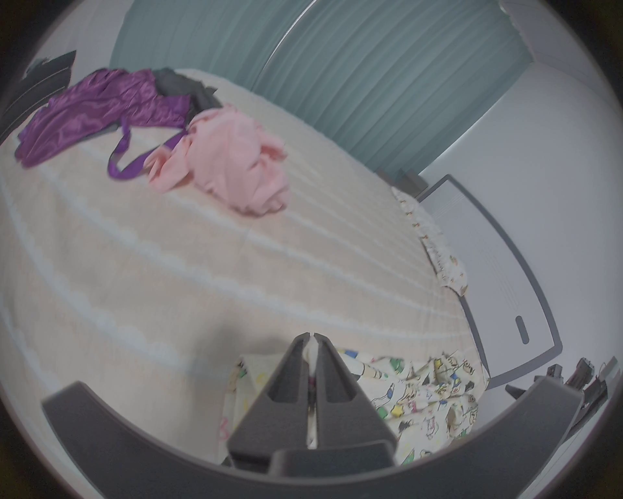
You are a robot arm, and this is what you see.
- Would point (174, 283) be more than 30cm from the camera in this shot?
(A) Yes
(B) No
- B
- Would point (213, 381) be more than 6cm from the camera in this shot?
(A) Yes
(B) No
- A
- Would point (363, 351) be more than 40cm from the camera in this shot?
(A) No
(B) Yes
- A
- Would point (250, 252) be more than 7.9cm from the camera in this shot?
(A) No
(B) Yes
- B
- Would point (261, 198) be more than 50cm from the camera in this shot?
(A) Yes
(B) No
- B
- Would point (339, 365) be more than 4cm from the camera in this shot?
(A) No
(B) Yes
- B
